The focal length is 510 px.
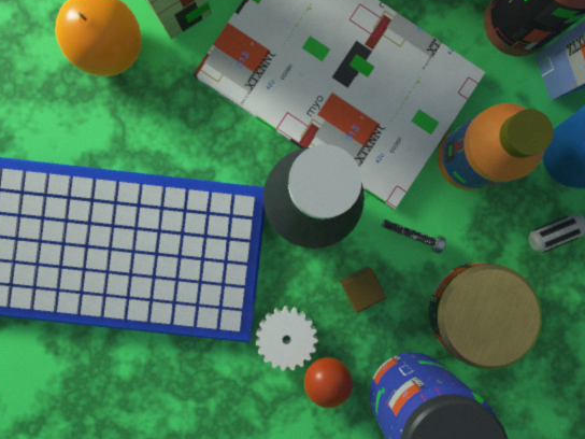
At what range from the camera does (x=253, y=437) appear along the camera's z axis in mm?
436

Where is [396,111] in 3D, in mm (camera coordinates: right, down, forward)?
(88, -91, 435)

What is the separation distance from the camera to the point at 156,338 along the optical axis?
17.23 inches

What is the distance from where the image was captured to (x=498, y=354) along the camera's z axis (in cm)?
40.5

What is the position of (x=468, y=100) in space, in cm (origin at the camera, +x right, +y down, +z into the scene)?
(15.3, -10.3, 44.6)

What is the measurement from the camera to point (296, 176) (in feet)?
0.693

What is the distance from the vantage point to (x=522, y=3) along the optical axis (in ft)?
1.255

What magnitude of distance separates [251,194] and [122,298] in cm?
13.6

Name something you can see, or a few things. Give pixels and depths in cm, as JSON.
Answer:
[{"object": "jar", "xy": [439, 430], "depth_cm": 31.3}, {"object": "keyboard", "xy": [75, 244], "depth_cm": 42.6}, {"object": "gear", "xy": [291, 347], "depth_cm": 42.3}]

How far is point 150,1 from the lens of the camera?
0.374m

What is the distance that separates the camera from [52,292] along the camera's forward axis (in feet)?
1.382

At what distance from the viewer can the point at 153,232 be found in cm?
42.3
